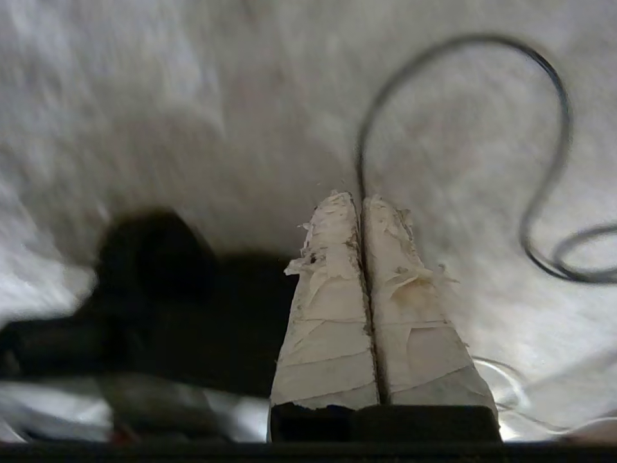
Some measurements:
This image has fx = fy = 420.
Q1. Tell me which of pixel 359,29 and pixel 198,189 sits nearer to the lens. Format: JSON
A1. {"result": "pixel 359,29"}

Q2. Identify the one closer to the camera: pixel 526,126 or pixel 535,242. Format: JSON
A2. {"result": "pixel 526,126"}

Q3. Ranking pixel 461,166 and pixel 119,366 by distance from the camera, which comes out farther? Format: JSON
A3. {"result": "pixel 461,166"}

